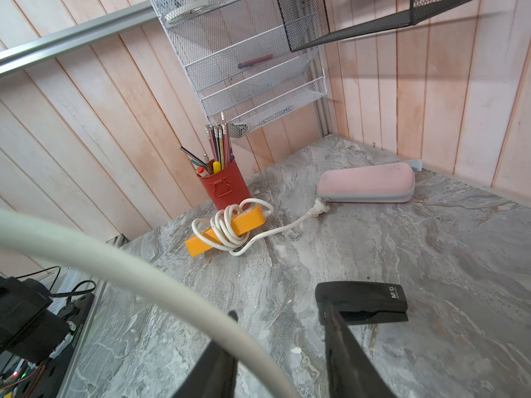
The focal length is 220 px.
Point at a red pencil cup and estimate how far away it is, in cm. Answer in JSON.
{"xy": [224, 185], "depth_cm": 50.0}
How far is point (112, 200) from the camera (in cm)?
63.4
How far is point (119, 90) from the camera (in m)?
0.550
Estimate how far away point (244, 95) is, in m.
0.587
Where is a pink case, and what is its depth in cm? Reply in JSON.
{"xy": [384, 183], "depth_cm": 39.6}
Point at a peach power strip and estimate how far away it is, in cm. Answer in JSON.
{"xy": [251, 219], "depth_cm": 41.7}
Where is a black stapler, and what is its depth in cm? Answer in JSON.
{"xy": [366, 301], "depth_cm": 24.9}
